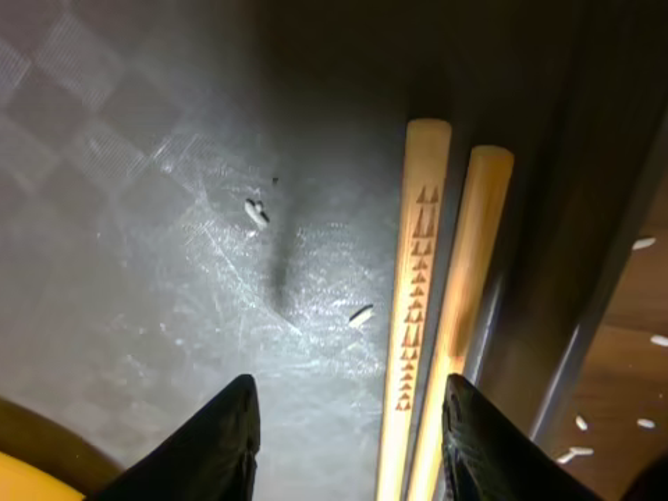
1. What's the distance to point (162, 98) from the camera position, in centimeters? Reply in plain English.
That's 8.2 centimeters.
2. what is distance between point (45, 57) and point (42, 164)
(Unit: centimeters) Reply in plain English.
About 2.1 centimeters.
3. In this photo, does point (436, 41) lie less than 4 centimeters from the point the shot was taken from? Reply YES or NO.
NO
